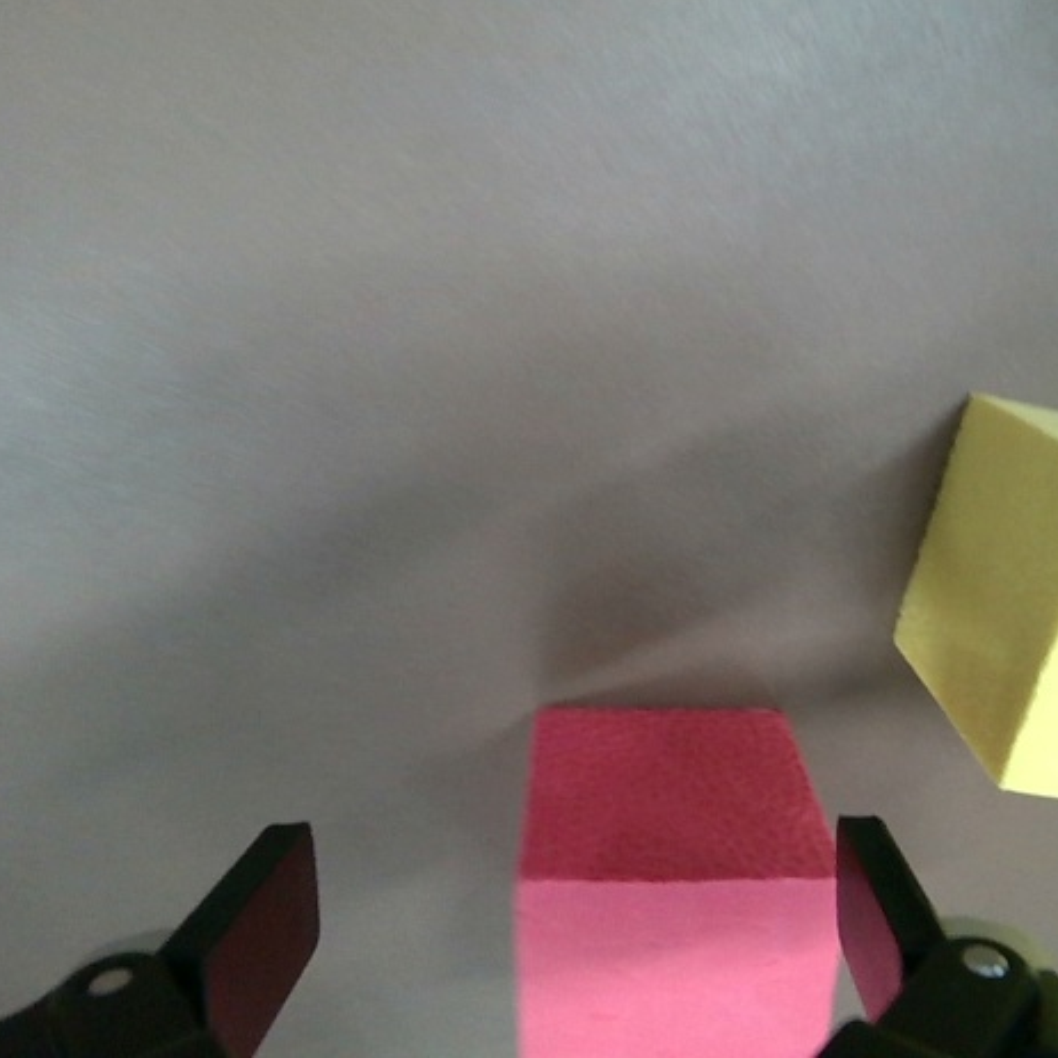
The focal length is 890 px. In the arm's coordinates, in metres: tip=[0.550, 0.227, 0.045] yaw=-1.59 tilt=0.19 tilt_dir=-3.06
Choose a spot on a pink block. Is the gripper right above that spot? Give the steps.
Pink block: pixel (672, 903)
Spot straight below the gripper: (581, 758)
Error right in the picture ≈ 0.017 m
Error up in the picture ≈ -0.011 m
Picture right, in the arm's axes = (cos(yaw), sin(yaw)) = (cos(-1.59), sin(-1.59)) = (-0.019, -1.000)
Picture up, in the arm's axes = (-sin(yaw), cos(yaw)) = (1.000, -0.019)
Move = error right · picture right + error up · picture up = 0.017 · (-0.019, -1.000) + (-0.011) · (1.000, -0.019) = (-0.011, -0.017) m
Target = tip + move = (0.550, 0.227) + (-0.011, -0.017) = (0.539, 0.210) m
Length of the move = √((-0.011)² + (-0.017)²) = 0.02025 m
Lined up (within 0.02 m)? 0.02025 ≥ 0.02, so no
